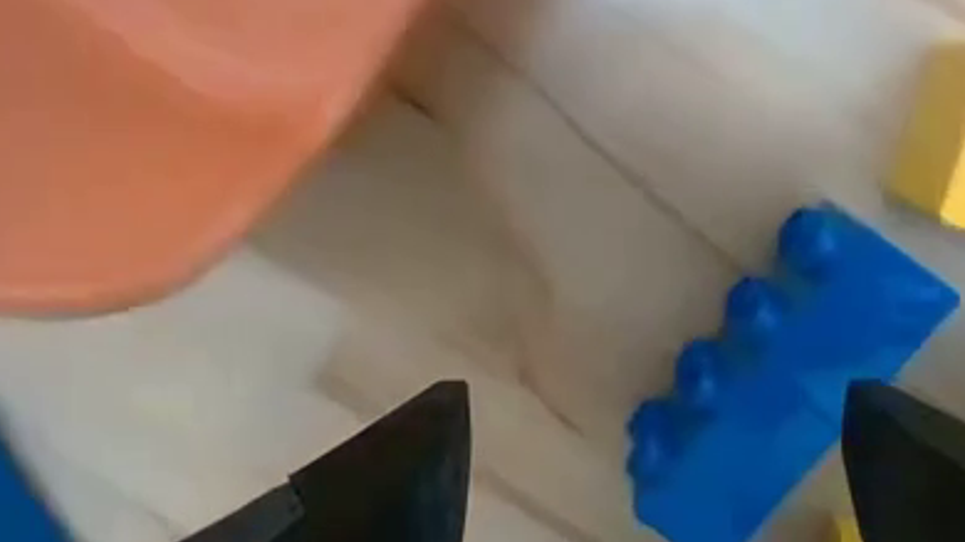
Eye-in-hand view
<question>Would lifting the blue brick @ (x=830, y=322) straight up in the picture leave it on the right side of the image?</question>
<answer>Yes.</answer>
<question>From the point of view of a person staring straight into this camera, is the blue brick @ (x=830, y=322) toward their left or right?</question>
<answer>Left.</answer>
